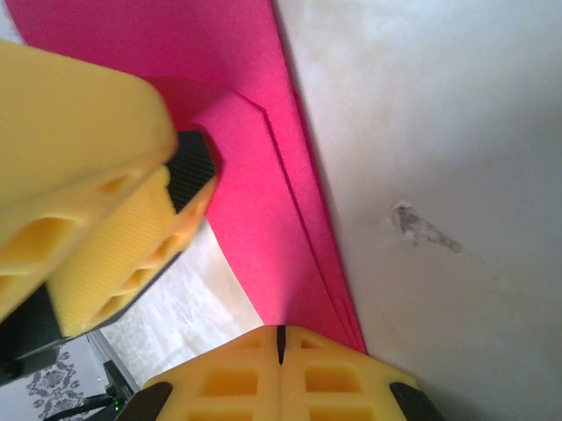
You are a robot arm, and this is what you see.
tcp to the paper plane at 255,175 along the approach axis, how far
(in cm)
0.9 cm in the pointing direction.
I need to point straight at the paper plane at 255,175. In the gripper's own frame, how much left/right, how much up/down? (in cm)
Go 0.7 cm to the left and 4.5 cm up.
